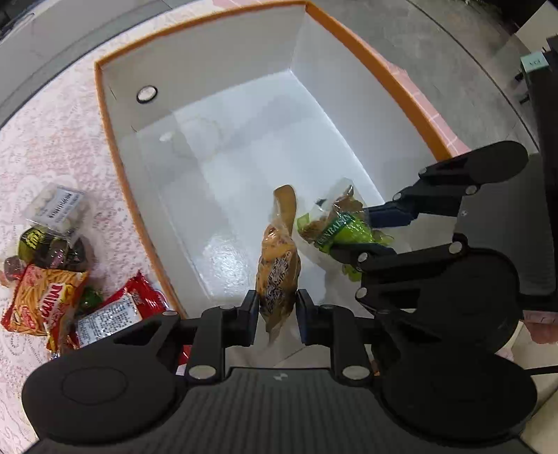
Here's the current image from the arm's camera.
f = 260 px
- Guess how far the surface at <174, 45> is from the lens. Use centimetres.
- 17.4 centimetres.
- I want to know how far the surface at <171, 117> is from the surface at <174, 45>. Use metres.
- 0.071 metres.
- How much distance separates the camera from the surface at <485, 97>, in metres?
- 0.971 metres.
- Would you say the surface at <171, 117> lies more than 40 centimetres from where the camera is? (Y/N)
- N.
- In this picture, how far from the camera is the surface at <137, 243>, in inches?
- 7.4 inches.
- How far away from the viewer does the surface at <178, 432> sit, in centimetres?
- 3.8 centimetres.
